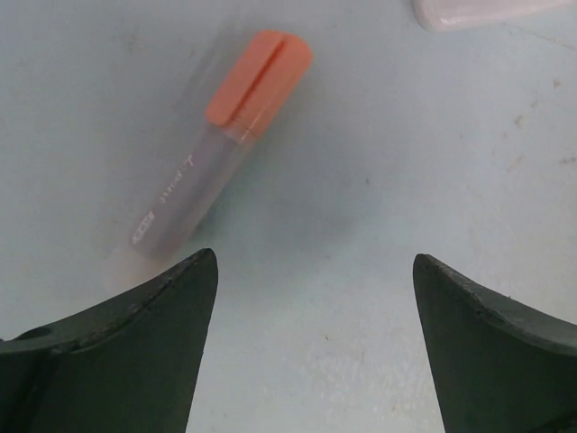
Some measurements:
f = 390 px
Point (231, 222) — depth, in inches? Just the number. 6.5
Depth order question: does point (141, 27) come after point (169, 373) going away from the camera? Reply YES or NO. YES
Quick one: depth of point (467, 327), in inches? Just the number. 3.7
